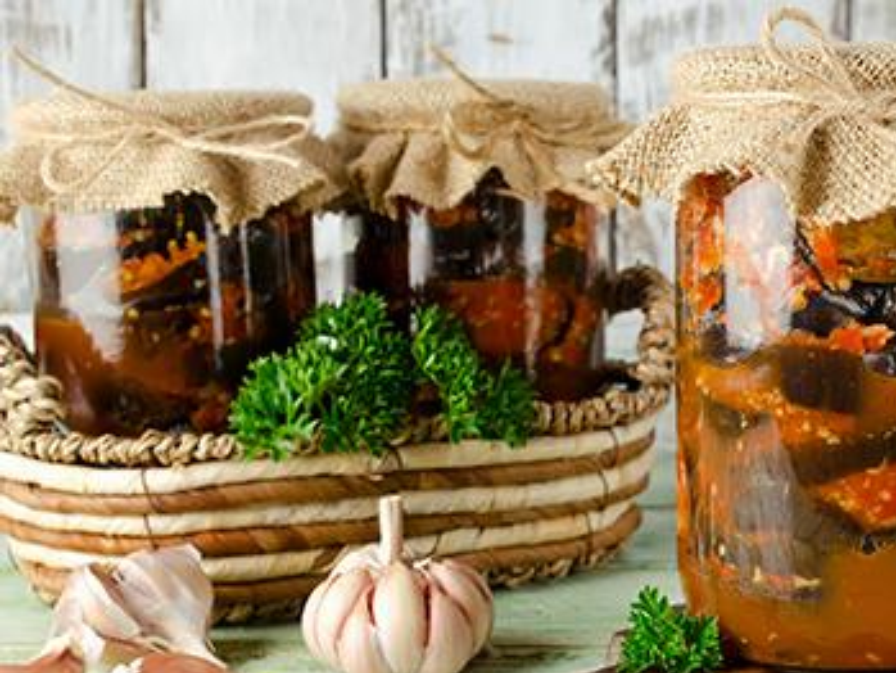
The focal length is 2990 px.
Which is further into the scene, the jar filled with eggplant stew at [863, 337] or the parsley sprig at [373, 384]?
The parsley sprig.
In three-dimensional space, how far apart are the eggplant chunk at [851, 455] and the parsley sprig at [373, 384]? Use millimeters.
203 millimetres.
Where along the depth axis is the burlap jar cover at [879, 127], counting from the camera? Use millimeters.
817 millimetres.
